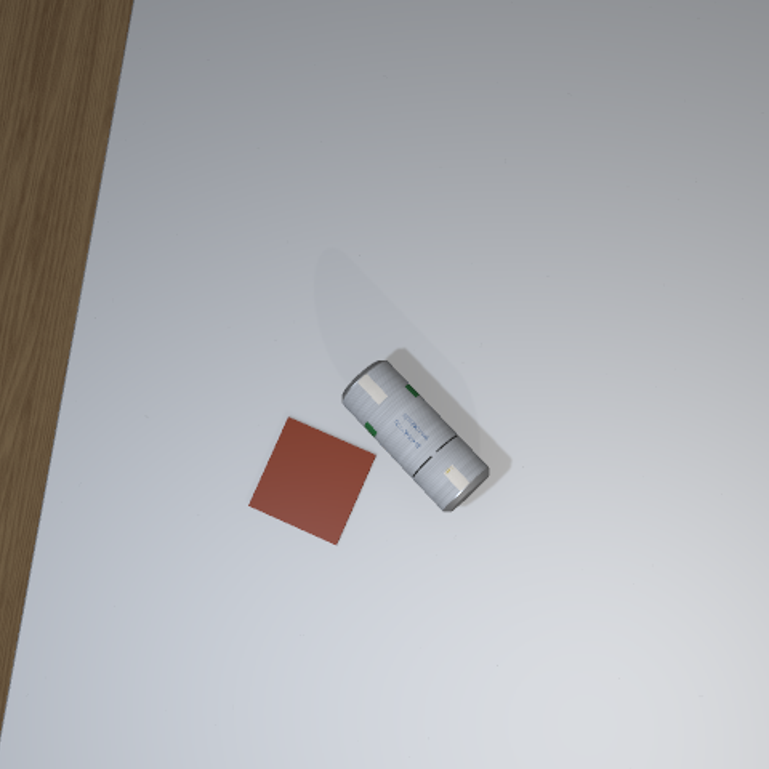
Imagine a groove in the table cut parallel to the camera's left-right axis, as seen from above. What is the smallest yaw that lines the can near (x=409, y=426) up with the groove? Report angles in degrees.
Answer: 47°
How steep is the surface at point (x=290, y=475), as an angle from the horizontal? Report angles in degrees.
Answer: 0°
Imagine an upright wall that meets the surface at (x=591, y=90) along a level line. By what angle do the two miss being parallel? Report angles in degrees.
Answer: 90°
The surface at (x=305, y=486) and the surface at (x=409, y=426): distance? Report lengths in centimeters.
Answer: 12 centimetres
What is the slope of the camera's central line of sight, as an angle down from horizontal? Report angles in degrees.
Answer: 79°
